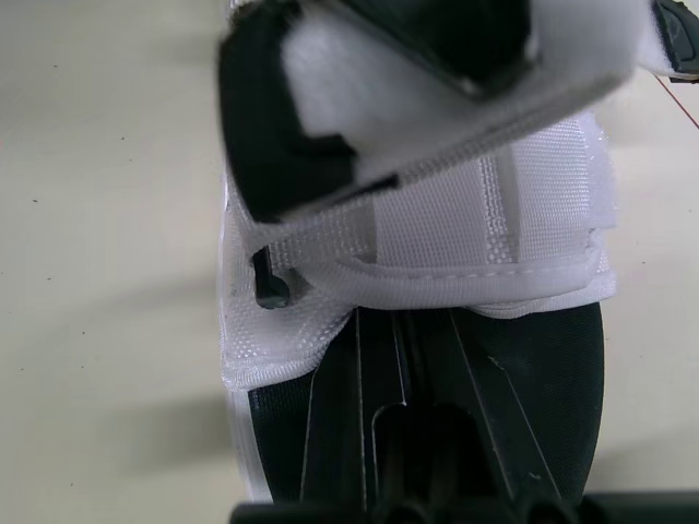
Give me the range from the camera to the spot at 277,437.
about 8.7 cm
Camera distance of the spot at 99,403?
about 9.2 cm
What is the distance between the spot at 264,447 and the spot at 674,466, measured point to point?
about 10.5 cm
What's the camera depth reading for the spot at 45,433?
about 8.8 cm
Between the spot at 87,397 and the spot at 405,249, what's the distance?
about 7.7 cm
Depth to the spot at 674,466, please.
about 10.7 cm
